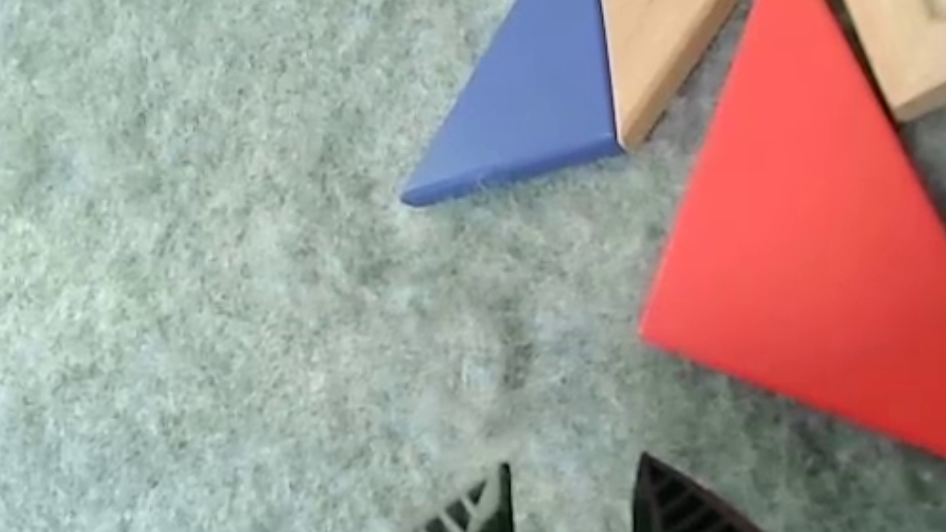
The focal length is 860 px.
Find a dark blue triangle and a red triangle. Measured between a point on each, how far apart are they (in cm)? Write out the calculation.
Dark blue triangle: at (534, 114), depth ≈ 13.5 cm
Red triangle: at (810, 279), depth ≈ 11.7 cm
Gap across the image ≈ 4.7 cm
Depth gap = 13.5 − 11.7 = 1.8 cm
Total distance = √(gap across the image² + depth gap²) = √(4.7² + 1.8²) = 5.0 cm
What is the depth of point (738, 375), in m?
0.120
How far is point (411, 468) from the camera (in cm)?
14.8
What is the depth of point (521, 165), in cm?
13.6
